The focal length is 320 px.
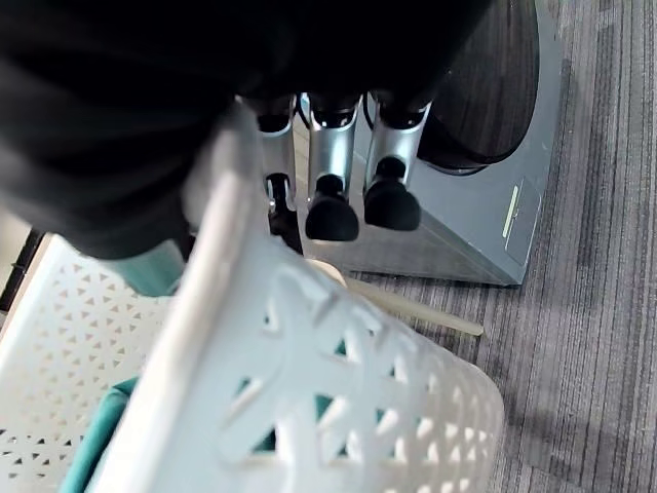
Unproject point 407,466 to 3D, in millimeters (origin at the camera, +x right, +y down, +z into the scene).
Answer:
(26, 61, 98)

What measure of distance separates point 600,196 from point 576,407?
1.220ft

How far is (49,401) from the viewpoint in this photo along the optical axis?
228mm

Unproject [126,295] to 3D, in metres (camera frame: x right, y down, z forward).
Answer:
(-0.150, 0.023, 0.249)

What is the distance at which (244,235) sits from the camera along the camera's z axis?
6.1cm

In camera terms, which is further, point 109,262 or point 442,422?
point 442,422

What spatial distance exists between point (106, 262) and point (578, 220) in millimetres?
742

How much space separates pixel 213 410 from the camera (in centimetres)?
6.0

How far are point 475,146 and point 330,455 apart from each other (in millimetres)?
385

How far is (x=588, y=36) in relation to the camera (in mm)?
717

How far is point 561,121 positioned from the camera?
0.689m

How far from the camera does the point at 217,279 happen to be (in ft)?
0.191

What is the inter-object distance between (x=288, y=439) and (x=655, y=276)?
26.23 inches

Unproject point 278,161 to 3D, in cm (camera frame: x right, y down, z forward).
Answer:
(-1.6, -3.8, 11.7)

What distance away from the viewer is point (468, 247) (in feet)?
1.508

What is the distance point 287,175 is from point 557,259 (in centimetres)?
64.6

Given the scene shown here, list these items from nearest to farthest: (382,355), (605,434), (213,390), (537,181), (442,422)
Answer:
(213,390)
(382,355)
(442,422)
(605,434)
(537,181)

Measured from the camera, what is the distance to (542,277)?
59.8cm

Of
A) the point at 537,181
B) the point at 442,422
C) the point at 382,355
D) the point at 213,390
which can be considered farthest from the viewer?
the point at 537,181

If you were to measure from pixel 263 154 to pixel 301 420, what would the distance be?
8.5cm

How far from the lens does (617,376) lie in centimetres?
47.7

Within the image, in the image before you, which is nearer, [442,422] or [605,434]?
[442,422]

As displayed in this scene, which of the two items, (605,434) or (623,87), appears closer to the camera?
(605,434)
